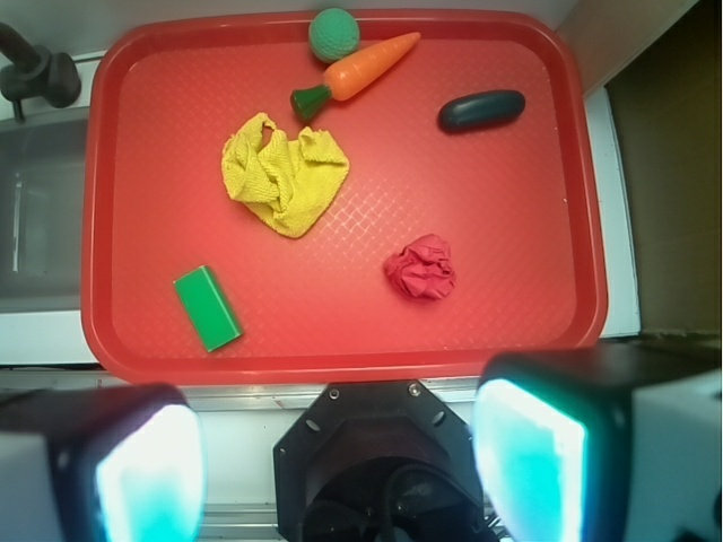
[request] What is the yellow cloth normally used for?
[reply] Wiping and cleaning surfaces
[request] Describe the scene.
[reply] A red tray holds a toy-like carrot, a textured green ball, a dark rounded oblong object, a yellow cloth, a green block and a crumpled piece of red material. A grey basin is partly visible on the left. Two blurry gripper fingers with a bright cyan glow are at the bottom, with a black mount between them.
[request] If I'm looking through this camera, how far away is the red tray @ (339, 346)?
[reply] 29.4cm
[request] Which one's further back, the spot at (397, 428) or the spot at (478, 210)?
[reply] the spot at (478, 210)
[request] If I'm looking through this camera, how far away is the spot at (673, 46)?
[reply] 24.6cm
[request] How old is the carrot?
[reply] I can't tell the carrot's age from a photo.
